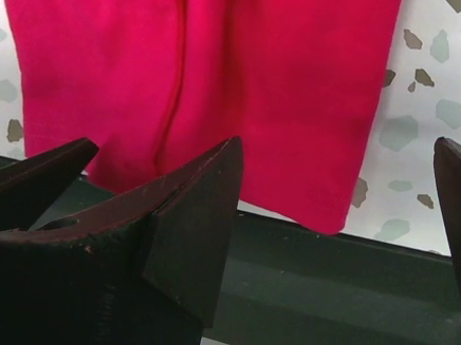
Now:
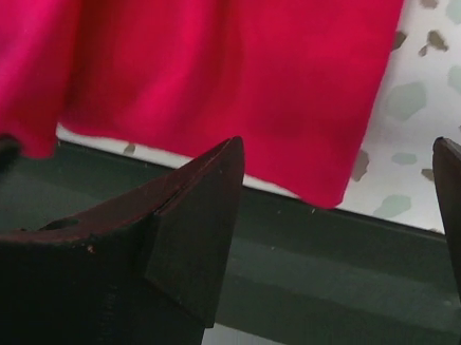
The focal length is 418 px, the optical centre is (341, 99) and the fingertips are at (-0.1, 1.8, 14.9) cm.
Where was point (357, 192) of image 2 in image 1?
[358, 218]
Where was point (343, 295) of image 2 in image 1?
[350, 316]
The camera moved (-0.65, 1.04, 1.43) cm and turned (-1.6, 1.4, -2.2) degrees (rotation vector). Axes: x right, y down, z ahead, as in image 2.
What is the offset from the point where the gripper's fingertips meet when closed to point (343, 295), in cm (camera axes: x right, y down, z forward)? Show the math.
Match in image 1: (350, 316)
Lens distortion: small, but there's too little parallax to triangulate reliably
Depth: about 23.4 cm
Right of the camera = (x - centre x) * depth / focal length = (343 - 341) * 23.4 / 418 = 0.1 cm
Down from the camera = (y - centre y) * depth / focal length = (295 - 99) * 23.4 / 418 = 11.0 cm
Offset = (right, down, depth) - fingertips = (0.1, 11.0, 23.4) - (-0.1, 1.8, 14.9) = (0.2, 9.2, 8.5) cm
Is that point where the fingertips would close? no
